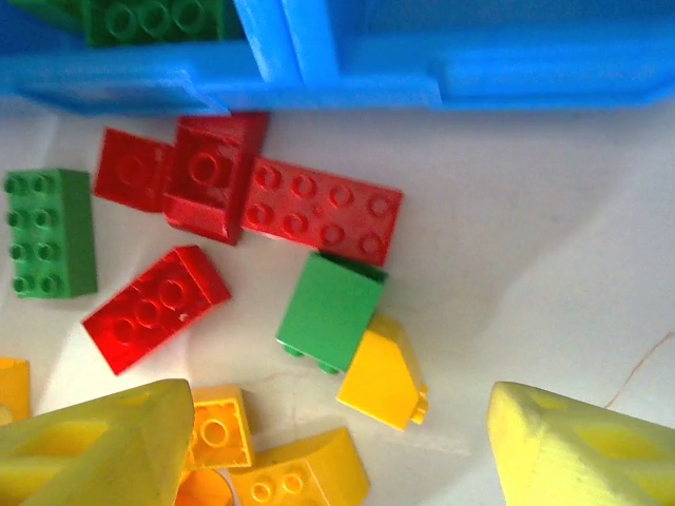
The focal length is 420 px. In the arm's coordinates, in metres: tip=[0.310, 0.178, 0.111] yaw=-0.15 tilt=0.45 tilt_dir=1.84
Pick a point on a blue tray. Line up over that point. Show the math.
Blue tray: at (475, 69)
Spot straight below the gripper: (374, 331)
Gap right in the picture ≈ 0.033 m
Gap up in the picture ≈ 0.086 m
Picture right, in the arm's axes = (cos(yaw), sin(yaw)) = (cos(-0.15), sin(-0.15)) = (0.989, -0.149)
Picture up, in the arm's axes = (-sin(yaw), cos(yaw)) = (0.149, 0.989)
Move = gap right × picture right + gap up × picture up = 0.033 × (0.989, -0.149) + 0.086 × (0.149, 0.989) = (0.045, 0.080) m
Goal = tip + move = (0.310, 0.178) + (0.045, 0.080) = (0.355, 0.258) m
Length of the move = √(0.045² + 0.080²) = 0.092 m
Lined up to begin with (within 0.02 m)? 0.092 ≥ 0.02, so no
